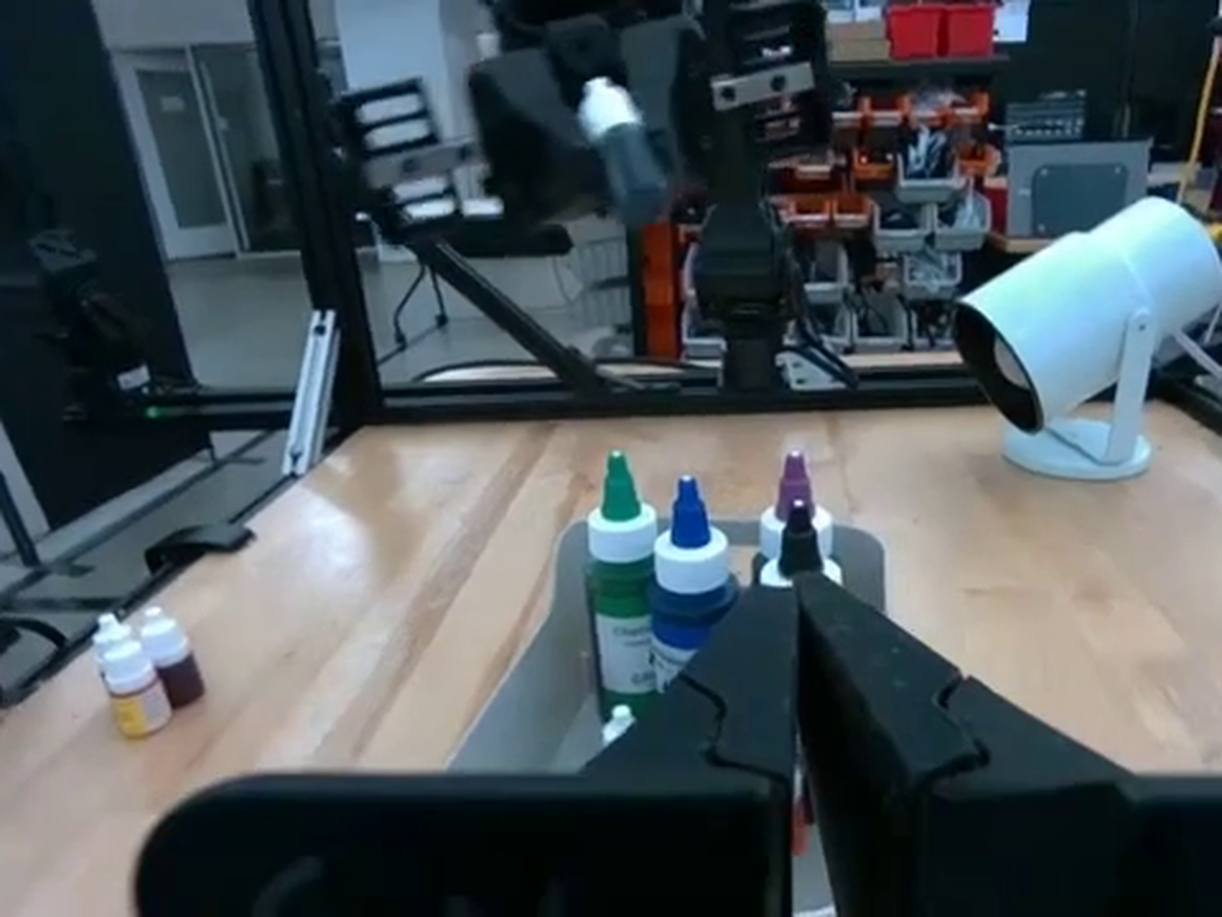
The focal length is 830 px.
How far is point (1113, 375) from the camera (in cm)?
54.6
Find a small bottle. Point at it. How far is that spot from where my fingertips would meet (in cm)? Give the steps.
Where the fingertips would meet: at (792, 603), depth ≈ 10.9 cm
Small bottle: at (166, 648), depth ≈ 37.3 cm
Forward = object depth - fingertip depth = 37.3 - 10.9 = 26.4 cm
Right of the fingertips ≈ -25.8 cm
Down from the fingertips ≈ 6.6 cm
Total distance = √(forward² + right² + down²) = √(26.4² + (-25.8)² + 6.6²) = 37.5 cm
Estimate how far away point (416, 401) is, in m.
0.755
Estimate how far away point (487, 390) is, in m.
0.781
